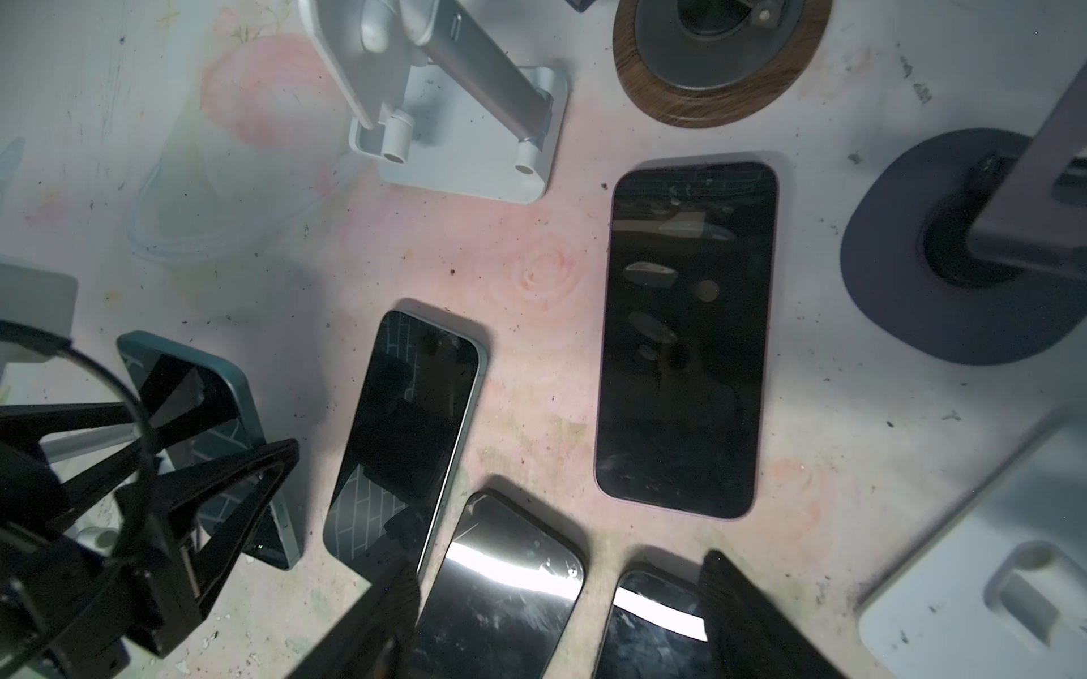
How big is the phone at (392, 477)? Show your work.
True span: about 14.7 cm
Edges: (363, 577), (439, 324)
Span in the image = sqrt((439 - 363)^2 + (577 - 324)^2) = 264 px
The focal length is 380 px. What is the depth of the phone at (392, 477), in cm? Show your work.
Depth = focal length * true span / span in the image = 380 * 14.7 / 264 = 21.2 cm
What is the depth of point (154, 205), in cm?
30.8
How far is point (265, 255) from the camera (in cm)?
26.8
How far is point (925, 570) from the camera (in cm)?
14.7
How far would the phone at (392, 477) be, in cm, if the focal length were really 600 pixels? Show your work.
Depth = focal length * true span / span in the image = 600 * 14.7 / 264 = 33.4 cm
